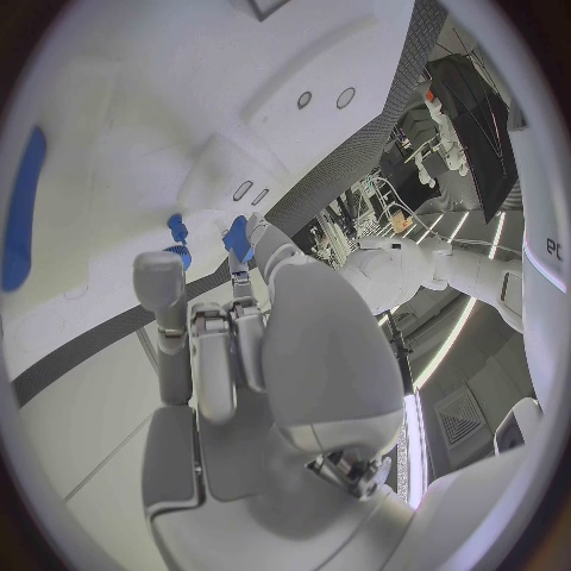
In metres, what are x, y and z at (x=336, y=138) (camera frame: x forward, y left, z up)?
(0.163, -0.071, 0.149)

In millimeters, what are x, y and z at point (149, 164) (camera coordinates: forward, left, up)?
(62, 72, 54)

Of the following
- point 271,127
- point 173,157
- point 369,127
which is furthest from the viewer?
point 369,127

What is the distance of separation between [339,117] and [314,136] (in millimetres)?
33

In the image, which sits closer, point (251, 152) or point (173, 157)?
point (173, 157)

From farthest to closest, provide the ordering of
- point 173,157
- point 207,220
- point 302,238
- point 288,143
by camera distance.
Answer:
point 302,238
point 207,220
point 288,143
point 173,157

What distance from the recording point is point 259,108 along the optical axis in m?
0.077

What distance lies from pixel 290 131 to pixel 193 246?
15.1cm

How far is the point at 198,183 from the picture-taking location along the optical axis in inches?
3.94

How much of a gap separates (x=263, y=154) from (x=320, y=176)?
19.4 cm

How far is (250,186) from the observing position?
148 mm

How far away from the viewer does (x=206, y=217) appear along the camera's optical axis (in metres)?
0.149

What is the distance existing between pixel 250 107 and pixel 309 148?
0.329 ft

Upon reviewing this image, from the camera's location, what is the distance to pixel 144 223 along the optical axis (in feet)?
0.300

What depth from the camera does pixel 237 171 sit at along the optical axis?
11.9 centimetres

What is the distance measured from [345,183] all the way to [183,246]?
0.472 metres

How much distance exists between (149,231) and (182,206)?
32mm

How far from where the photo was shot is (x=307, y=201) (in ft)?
1.186

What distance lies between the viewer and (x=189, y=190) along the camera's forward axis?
10.0cm

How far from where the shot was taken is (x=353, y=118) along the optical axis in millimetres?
138

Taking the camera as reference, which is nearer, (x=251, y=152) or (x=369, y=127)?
(x=251, y=152)

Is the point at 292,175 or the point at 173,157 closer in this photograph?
the point at 173,157

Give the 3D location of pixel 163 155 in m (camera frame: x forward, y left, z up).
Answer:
(0.065, 0.065, 0.059)
